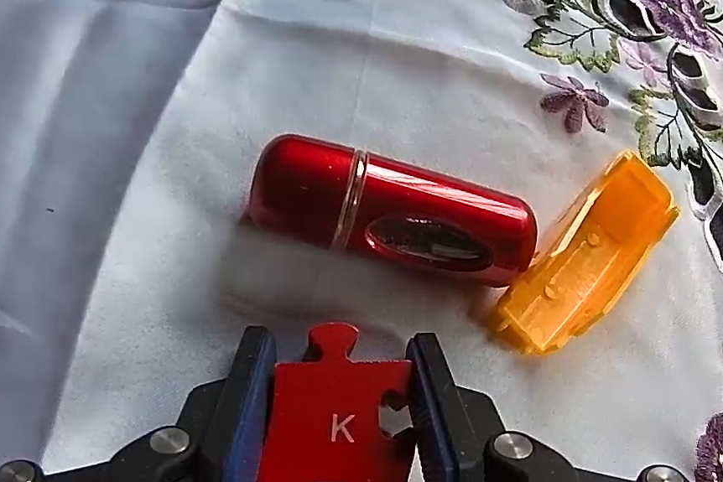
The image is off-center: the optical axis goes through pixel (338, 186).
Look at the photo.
Compute the position of the red cylinder relative to the camera in m. Axis convention: x right, y down, z forward.
(-0.003, -0.004, 0.116)
